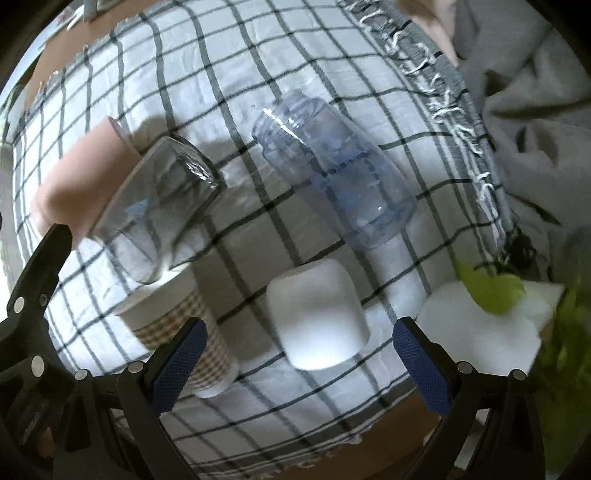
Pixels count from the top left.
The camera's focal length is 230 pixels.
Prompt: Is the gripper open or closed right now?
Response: The gripper is open.

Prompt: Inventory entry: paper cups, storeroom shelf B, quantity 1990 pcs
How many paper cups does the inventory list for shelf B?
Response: The inventory lists 1990 pieces.

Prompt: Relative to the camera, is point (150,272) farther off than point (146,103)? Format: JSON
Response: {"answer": false}

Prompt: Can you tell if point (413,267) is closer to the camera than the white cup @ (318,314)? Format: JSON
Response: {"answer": false}

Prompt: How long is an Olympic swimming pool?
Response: 50 metres

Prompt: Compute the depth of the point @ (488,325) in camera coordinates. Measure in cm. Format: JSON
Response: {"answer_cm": 12.5}

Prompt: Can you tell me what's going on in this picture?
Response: A gripper with two dark jaws is poised above several cups and a clear plastic container lying on a checked cloth.

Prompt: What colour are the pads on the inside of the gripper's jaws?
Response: They are dark blue.

